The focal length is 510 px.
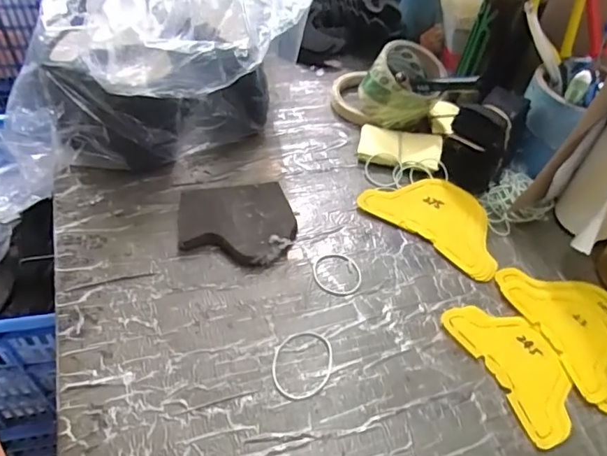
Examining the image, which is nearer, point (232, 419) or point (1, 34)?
point (232, 419)

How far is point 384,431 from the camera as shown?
1.244 feet

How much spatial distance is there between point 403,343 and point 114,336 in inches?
9.34

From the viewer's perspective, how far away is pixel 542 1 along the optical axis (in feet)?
1.738

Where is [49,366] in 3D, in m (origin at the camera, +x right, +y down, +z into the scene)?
(-0.347, 0.188, 0.702)

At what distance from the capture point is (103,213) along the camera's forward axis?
1.612ft

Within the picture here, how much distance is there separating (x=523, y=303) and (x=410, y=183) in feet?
0.575

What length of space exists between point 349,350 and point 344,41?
440 millimetres

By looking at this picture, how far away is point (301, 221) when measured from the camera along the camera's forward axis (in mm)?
508

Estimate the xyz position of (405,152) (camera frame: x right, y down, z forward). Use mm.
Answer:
(115, -85, 568)

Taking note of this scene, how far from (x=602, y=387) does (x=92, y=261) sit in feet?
1.468

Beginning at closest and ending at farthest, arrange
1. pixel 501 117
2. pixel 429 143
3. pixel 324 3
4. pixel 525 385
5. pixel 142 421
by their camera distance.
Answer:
pixel 142 421 < pixel 525 385 < pixel 501 117 < pixel 429 143 < pixel 324 3

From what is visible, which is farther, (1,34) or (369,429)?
(1,34)

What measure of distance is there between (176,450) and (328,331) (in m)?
0.148

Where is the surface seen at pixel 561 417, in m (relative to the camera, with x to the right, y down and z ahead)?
(0.203, 0.149, 0.393)

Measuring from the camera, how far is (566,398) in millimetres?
404

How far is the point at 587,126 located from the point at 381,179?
206 millimetres

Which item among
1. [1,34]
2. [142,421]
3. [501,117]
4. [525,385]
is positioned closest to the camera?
[142,421]

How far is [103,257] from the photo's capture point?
459mm

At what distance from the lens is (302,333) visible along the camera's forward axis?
42.7 cm

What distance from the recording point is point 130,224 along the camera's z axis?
487mm

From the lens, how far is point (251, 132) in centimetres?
59.0
